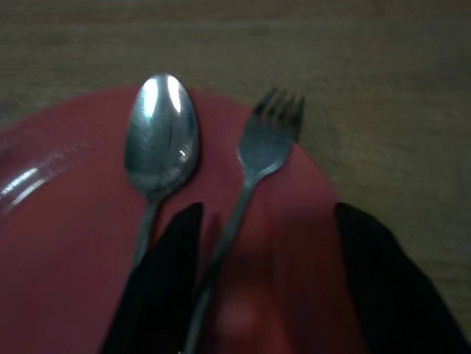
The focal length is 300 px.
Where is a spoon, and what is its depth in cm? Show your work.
Position in the image: (163, 139)
Opposite edges: (126, 172), (191, 172)
Size in pixels = 191 - 126 = 65 px
Physical size ≈ 2.9 cm
Depth = focal length * physical size / size in pixels = 300 * 2.9 / 65 = 13.4 cm
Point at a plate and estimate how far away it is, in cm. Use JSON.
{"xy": [266, 302], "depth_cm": 9.9}
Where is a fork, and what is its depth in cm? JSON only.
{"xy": [272, 128], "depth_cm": 12.9}
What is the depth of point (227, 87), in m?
0.158
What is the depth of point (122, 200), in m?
0.127
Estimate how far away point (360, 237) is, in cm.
8.3
